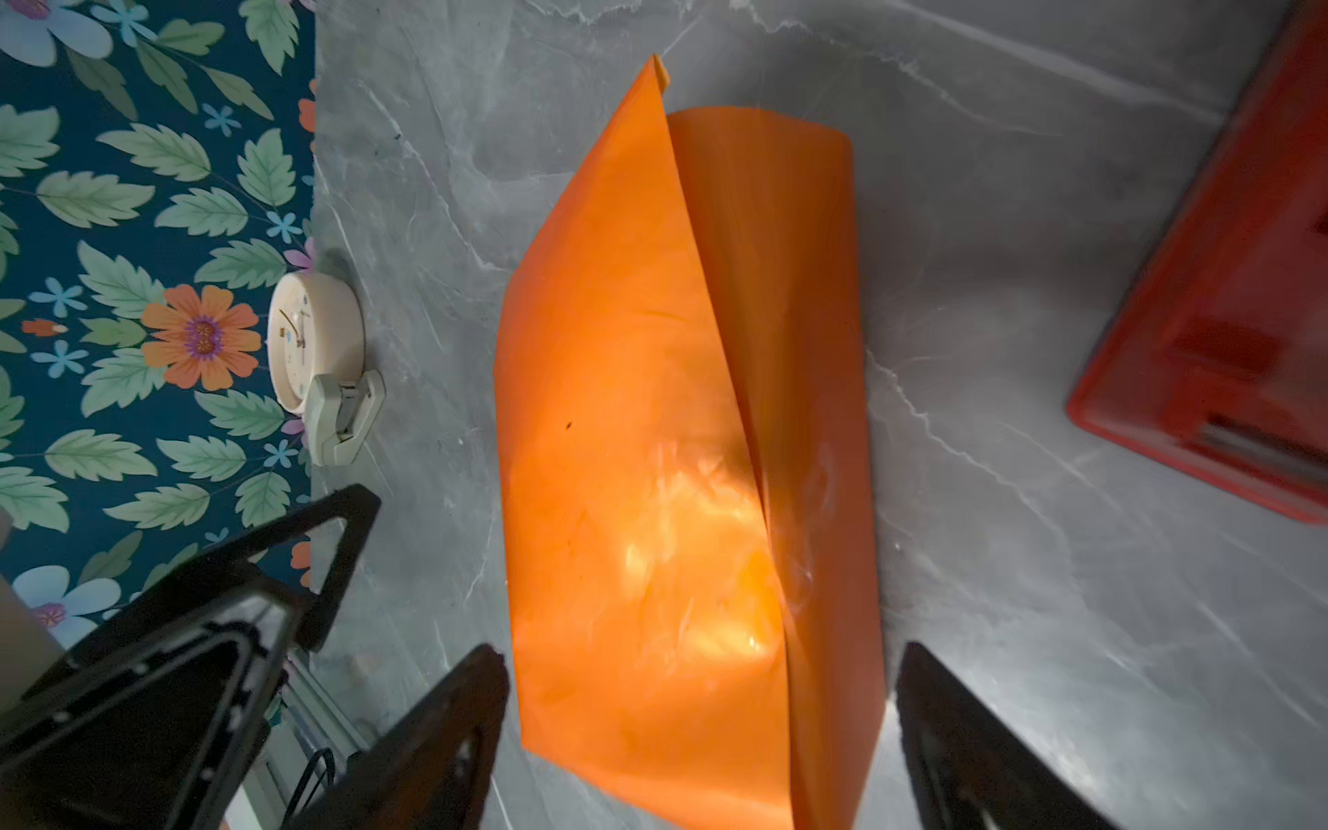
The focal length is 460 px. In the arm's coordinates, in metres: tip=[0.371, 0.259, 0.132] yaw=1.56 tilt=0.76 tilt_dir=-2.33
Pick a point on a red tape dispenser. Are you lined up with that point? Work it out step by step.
Red tape dispenser: pixel (1221, 323)
Spot straight below the gripper: (763, 611)
Offset right in the image ~ 0.091 m
Offset up in the image ~ 0.068 m
Image right, in the arm's axes = (cos(yaw), sin(yaw)) = (cos(1.56), sin(1.56)) = (0.011, 1.000)
Image up, in the arm's axes = (-sin(yaw), cos(yaw)) = (-1.000, 0.011)
Move = offset right * image right + offset up * image up = 0.091 * (0.011, 1.000) + 0.068 * (-1.000, 0.011) = (-0.067, 0.092) m
Goal = tip + move = (0.371, 0.259) + (-0.067, 0.092) = (0.304, 0.351) m
Length of the move = sqrt((-0.067)**2 + 0.092**2) = 0.114 m
Lined up (within 0.02 m)? 0.114 >= 0.02, so no
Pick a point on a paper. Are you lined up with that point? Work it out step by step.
Paper: pixel (647, 431)
Spot straight below the gripper: (763, 611)
Offset right in the image ~ -0.034 m
Offset up in the image ~ 0.045 m
Image right, in the arm's axes = (cos(yaw), sin(yaw)) = (cos(1.56), sin(1.56)) = (0.011, 1.000)
Image up, in the arm's axes = (-sin(yaw), cos(yaw)) = (-1.000, 0.011)
Move = offset right * image right + offset up * image up = -0.034 * (0.011, 1.000) + 0.045 * (-1.000, 0.011) = (-0.045, -0.034) m
Goal = tip + move = (0.371, 0.259) + (-0.045, -0.034) = (0.326, 0.225) m
Length of the move = sqrt((-0.045)**2 + (-0.034)**2) = 0.056 m
Lined up (within 0.02 m)? 0.056 >= 0.02, so no
